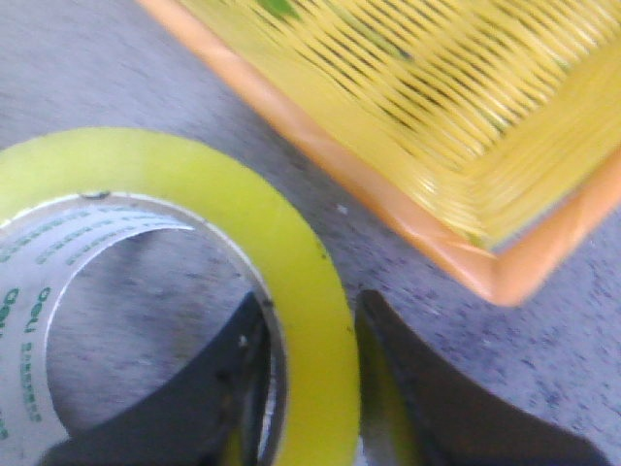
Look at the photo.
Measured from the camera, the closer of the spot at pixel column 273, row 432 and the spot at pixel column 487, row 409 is the spot at pixel column 487, row 409.
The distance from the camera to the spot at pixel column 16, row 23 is 250 millimetres.
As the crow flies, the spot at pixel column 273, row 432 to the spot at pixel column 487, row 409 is 47 millimetres.
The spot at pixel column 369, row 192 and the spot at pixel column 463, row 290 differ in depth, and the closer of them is the spot at pixel column 369, row 192.
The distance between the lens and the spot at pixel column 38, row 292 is 142 millimetres.
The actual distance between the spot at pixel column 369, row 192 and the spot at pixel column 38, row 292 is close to 103 millimetres.
